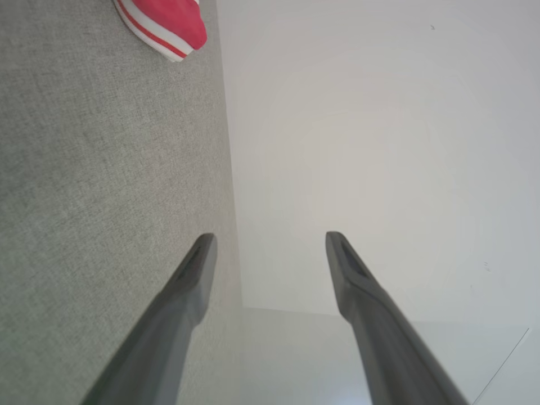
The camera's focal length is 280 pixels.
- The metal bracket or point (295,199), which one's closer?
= not found
- Which is closer: the garment, point (149,73)?
= garment
- Which is nearer to us in this shot, point (68,220) or point (304,282)?
= point (68,220)
